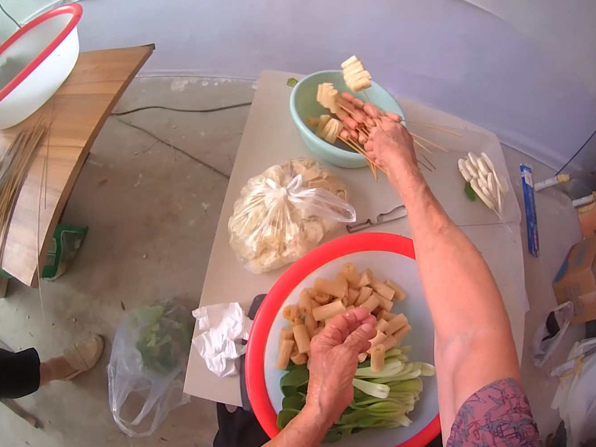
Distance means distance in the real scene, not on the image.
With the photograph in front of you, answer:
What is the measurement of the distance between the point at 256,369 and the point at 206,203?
60.3 centimetres

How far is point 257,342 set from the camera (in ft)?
1.106

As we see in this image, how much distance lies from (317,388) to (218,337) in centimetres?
22.6

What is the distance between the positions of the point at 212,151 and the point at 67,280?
694mm

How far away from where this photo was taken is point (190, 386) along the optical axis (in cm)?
40.3

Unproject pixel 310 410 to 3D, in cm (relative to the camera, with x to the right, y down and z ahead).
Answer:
(1.8, 19.2, 23.8)

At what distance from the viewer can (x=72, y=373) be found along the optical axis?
0.522 m

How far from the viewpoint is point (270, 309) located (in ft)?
1.155

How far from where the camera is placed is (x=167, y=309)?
0.643 metres

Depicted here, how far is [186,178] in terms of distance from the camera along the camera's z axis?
0.850 meters

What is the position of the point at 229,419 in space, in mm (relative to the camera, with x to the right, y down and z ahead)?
(-101, 320, 357)

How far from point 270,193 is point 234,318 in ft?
0.710

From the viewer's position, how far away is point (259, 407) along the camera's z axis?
29.9 cm

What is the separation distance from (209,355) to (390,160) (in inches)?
16.26

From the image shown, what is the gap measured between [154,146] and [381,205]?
79.9 centimetres

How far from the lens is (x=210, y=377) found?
40.9 centimetres

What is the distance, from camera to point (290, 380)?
39.4 centimetres

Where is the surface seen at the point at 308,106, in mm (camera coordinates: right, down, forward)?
(28, -260, 577)

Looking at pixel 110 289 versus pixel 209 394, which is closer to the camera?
pixel 209 394
